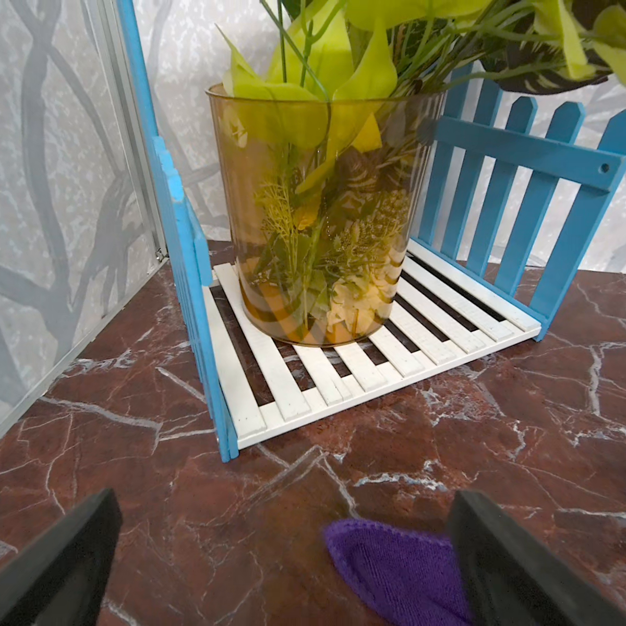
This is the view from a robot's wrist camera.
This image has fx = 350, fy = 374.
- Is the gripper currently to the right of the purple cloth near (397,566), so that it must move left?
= No
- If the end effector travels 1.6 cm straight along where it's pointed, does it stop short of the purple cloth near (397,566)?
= Yes
